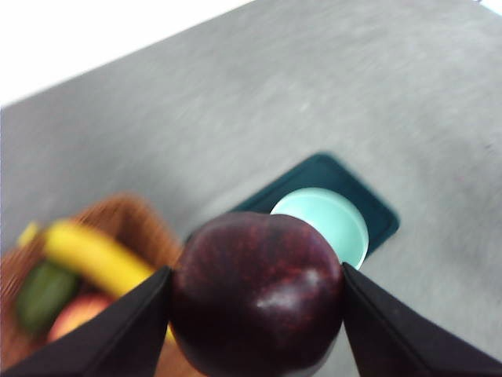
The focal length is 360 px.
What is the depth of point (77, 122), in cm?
55.0
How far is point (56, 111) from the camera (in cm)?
55.7
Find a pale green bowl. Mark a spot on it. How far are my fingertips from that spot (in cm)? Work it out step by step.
Where the fingertips would meet: at (259, 274), depth ≈ 12.3 cm
Pale green bowl: at (321, 207), depth ≈ 46.5 cm
Ahead = object depth − fingertip depth = 46.5 − 12.3 = 34.2 cm
Right of the fingertips ≈ 8.4 cm
Down from the fingertips ≈ -0.5 cm
Total distance = √(ahead² + right² + down²) = √(34.2² + 8.4² + (-0.5)²) = 35.2 cm
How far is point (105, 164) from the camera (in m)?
0.52
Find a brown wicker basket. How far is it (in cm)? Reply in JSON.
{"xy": [122, 215], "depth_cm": 42.8}
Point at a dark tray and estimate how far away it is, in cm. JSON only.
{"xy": [319, 170], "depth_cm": 53.7}
